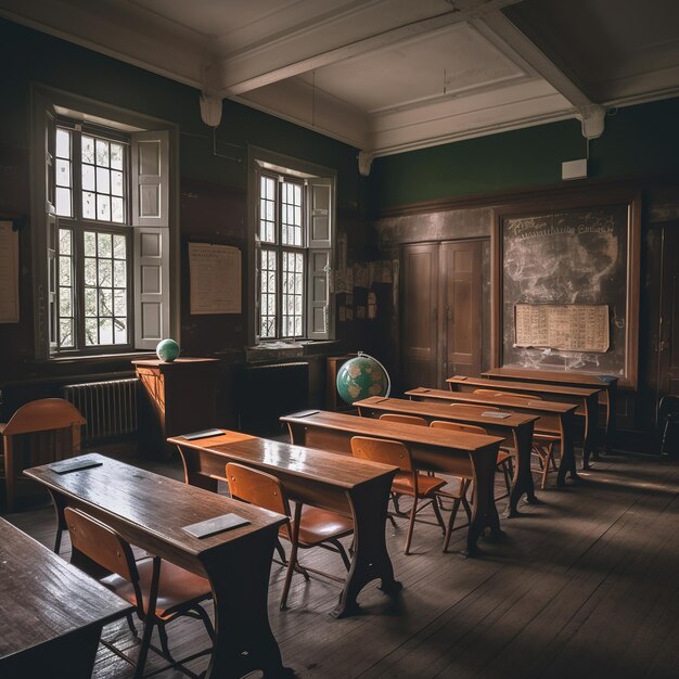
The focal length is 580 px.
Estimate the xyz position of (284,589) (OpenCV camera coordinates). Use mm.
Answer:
(-283, 1291, 2980)

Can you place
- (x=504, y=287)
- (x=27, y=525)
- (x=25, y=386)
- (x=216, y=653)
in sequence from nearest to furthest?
(x=216, y=653), (x=27, y=525), (x=25, y=386), (x=504, y=287)

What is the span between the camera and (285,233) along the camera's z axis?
26.6ft

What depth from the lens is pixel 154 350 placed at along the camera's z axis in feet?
20.6

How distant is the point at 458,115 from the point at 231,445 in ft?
20.4

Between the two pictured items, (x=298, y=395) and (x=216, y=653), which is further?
(x=298, y=395)

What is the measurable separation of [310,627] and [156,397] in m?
3.51

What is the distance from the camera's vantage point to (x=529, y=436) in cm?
439

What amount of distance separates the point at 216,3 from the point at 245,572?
5.38 meters

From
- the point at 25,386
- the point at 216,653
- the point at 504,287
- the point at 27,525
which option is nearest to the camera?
the point at 216,653

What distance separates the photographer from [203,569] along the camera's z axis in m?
2.14

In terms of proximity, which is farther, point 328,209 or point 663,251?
point 328,209

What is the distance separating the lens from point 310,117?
7.89 m

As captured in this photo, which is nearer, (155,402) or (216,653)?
(216,653)

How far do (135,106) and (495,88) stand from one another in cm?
452

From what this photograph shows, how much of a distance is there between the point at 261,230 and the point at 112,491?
217 inches

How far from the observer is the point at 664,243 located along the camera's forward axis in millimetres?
6527

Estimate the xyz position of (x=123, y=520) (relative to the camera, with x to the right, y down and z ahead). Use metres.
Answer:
(-0.87, 0.73, 2.32)

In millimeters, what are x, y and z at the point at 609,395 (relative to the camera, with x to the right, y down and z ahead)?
(2957, 613, 6332)

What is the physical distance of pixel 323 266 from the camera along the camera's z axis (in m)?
8.44

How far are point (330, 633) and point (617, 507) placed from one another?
2998 mm

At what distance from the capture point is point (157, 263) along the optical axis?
6277 millimetres

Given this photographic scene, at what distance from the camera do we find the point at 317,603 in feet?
9.98
